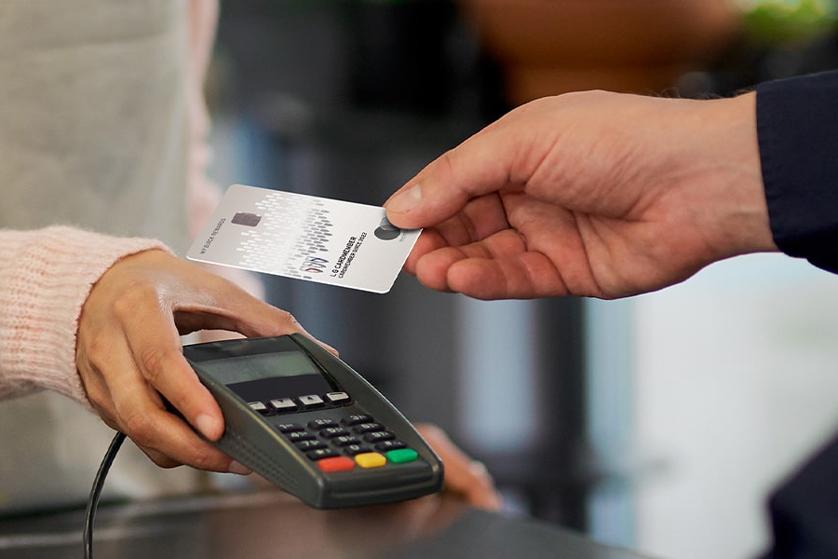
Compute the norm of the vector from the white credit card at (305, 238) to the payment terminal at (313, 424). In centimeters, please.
Around 11.4 centimeters.
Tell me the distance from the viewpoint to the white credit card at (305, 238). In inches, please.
Around 32.2 inches.
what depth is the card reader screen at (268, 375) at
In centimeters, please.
Around 75.5 centimeters.
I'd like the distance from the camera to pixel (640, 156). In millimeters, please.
Around 814 millimeters.
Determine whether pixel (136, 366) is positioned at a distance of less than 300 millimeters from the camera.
No.
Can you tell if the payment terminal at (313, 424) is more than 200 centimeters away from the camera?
No.
